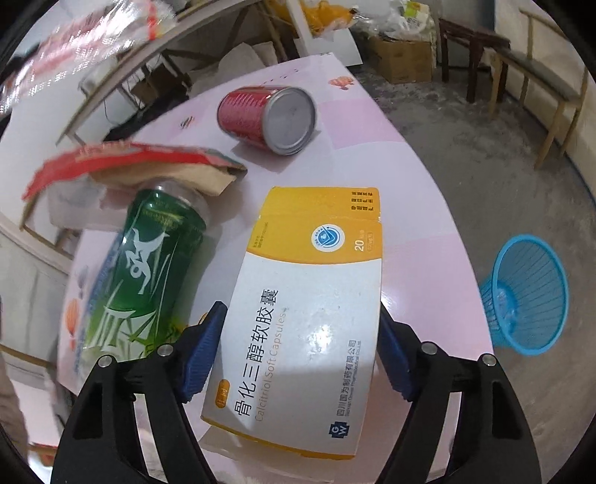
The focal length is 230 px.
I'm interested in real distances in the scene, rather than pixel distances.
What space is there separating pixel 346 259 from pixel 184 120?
468 mm

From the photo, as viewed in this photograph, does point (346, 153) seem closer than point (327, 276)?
No

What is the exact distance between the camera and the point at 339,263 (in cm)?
10.5

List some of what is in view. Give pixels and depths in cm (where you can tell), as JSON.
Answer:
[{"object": "red snack bag", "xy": [123, 159], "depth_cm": 12.0}, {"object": "pink table", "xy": [357, 123], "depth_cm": 20.6}, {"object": "green can", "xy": [145, 268], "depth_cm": 12.9}, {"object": "red can", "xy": [266, 117], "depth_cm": 16.3}, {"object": "blue waste basket", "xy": [525, 293]}]

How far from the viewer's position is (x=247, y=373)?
0.284 ft

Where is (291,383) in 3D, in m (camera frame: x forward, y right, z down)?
(0.082, -0.002, 0.056)

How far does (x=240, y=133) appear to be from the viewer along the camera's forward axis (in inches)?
7.54

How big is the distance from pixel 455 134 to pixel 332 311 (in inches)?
40.93

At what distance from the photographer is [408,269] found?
0.424ft

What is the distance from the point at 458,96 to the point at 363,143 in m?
1.267

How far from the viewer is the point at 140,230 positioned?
0.132 meters

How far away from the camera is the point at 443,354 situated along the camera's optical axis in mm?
66

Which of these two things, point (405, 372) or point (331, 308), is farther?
point (331, 308)

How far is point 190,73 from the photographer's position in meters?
0.929

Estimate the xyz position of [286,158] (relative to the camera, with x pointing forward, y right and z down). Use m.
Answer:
(0.212, -0.009, -0.087)

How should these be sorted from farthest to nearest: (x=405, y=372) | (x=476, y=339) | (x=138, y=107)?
1. (x=138, y=107)
2. (x=476, y=339)
3. (x=405, y=372)

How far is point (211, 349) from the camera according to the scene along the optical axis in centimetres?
8.7

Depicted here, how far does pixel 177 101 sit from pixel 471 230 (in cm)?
137.7
